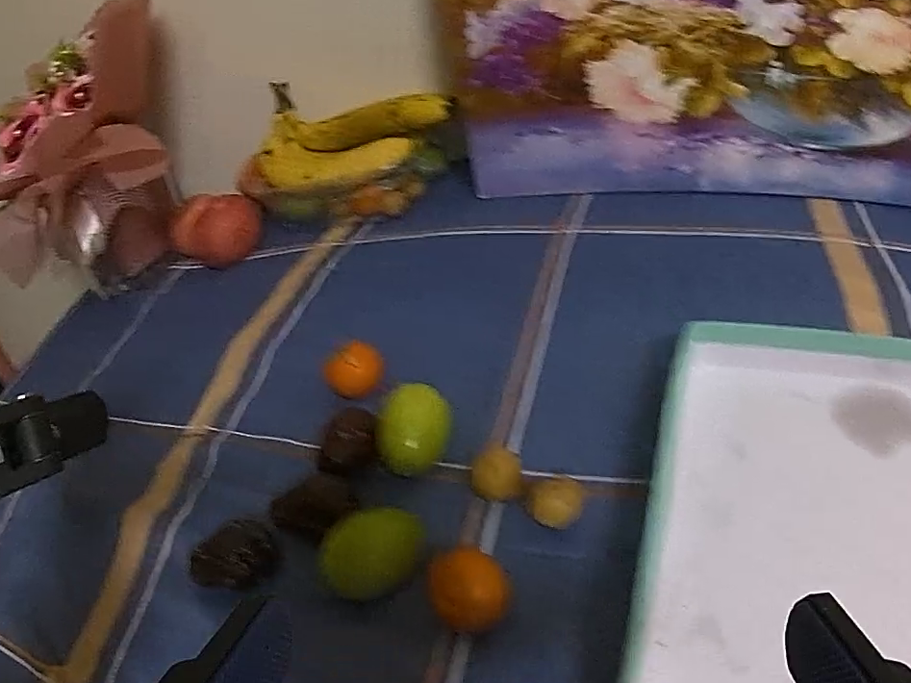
How much jaw opening does the orange at (466, 582) require (cm)? Return JSON. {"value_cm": 3.3}
